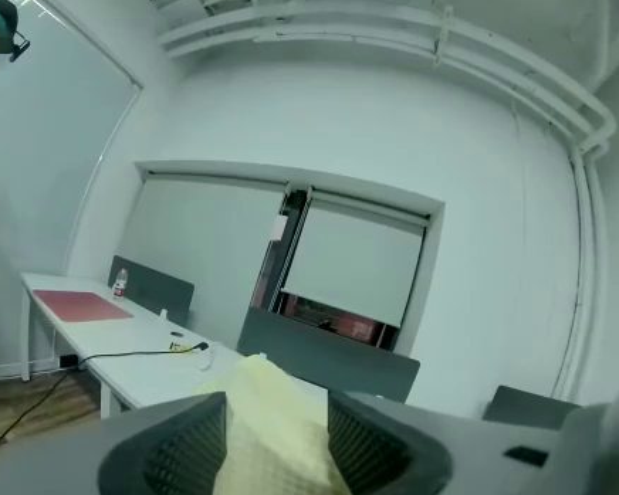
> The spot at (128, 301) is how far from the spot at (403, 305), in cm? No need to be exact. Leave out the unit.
164
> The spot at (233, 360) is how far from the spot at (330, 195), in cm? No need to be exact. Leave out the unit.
103
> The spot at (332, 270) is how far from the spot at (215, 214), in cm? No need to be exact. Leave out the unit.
83
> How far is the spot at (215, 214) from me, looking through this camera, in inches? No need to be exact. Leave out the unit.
52
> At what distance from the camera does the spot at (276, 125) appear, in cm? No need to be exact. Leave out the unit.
128
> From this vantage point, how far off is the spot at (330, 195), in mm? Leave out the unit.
1275
